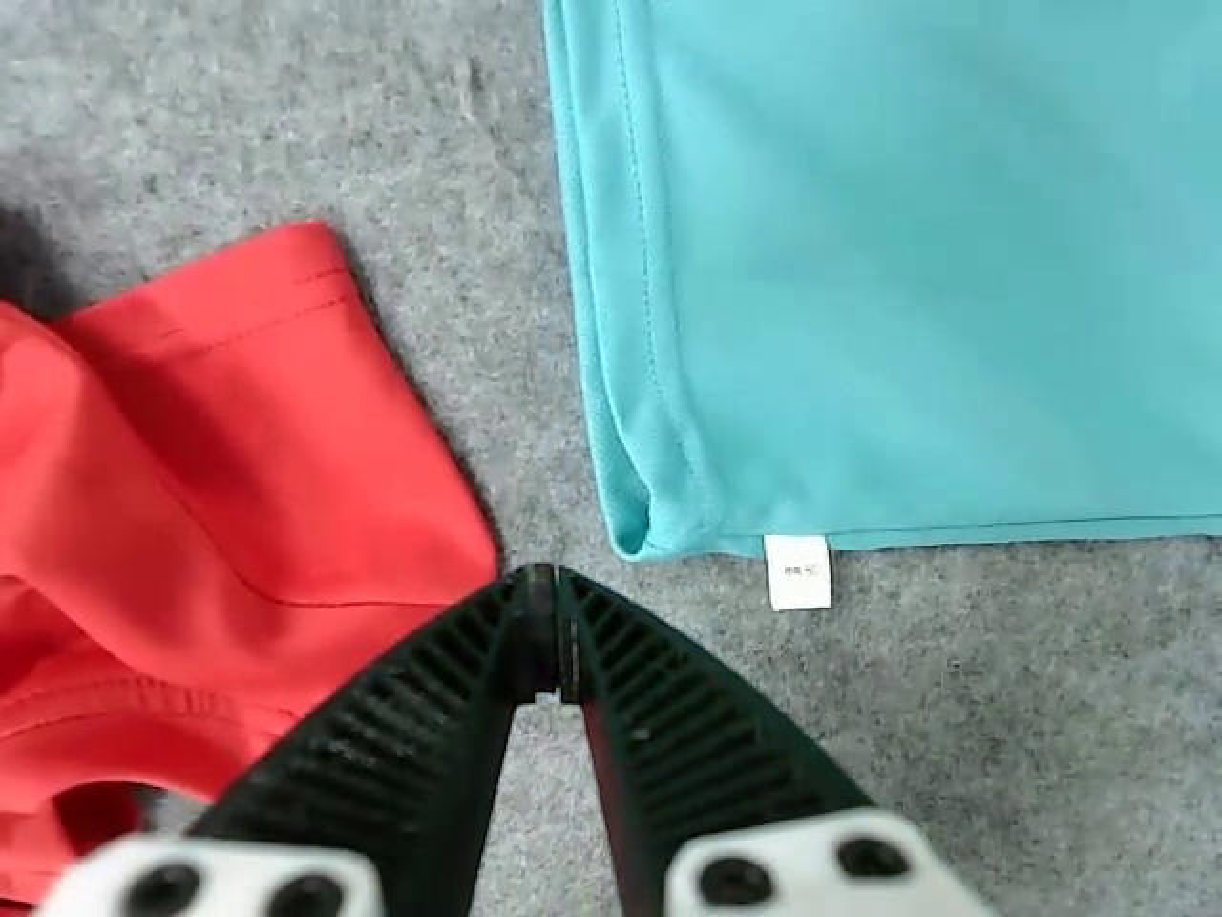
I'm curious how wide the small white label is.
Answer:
1.5 centimetres
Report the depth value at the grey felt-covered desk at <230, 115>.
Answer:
19.6 centimetres
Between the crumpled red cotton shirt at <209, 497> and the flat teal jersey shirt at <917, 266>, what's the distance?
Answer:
17.2 centimetres
